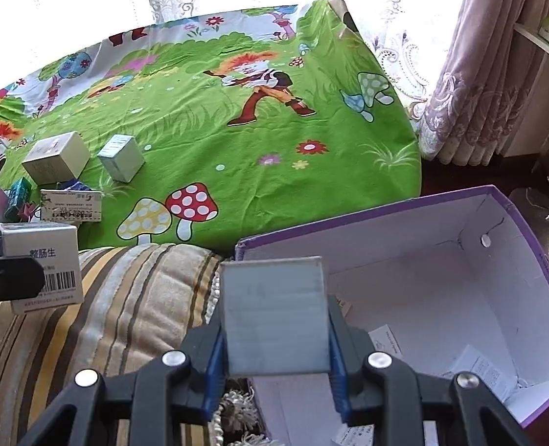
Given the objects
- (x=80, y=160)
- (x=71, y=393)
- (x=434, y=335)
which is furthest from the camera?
(x=80, y=160)

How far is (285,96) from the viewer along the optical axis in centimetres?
42.0

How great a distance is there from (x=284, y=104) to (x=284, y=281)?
361 mm

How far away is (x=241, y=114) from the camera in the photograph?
39.3 centimetres

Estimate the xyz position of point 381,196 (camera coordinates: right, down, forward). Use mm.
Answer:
(108, -27, 292)

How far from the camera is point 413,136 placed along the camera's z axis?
1.074ft

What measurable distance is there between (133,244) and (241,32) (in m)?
0.55

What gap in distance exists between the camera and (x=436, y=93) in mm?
884

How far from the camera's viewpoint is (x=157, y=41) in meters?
0.59

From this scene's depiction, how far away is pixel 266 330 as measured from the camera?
0.302 feet

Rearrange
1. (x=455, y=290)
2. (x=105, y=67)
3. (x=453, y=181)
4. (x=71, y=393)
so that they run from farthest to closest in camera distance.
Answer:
(x=453, y=181) > (x=105, y=67) > (x=455, y=290) > (x=71, y=393)

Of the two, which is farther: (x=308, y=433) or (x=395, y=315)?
(x=395, y=315)

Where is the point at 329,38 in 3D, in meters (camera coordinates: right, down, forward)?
(0.089, -0.306, 0.427)

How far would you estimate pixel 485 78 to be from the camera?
68.8 centimetres

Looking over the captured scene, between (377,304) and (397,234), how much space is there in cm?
8.7

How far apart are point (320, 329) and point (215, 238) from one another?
20.6 cm

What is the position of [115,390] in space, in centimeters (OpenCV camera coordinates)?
(-4.5, 4.7, 6.6)

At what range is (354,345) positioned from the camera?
0.280 ft

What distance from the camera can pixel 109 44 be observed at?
1.916 feet

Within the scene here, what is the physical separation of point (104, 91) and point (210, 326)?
63.1 centimetres

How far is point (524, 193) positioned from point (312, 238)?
1.31 meters

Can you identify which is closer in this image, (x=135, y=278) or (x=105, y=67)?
(x=135, y=278)

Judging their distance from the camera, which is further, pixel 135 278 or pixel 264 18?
pixel 264 18
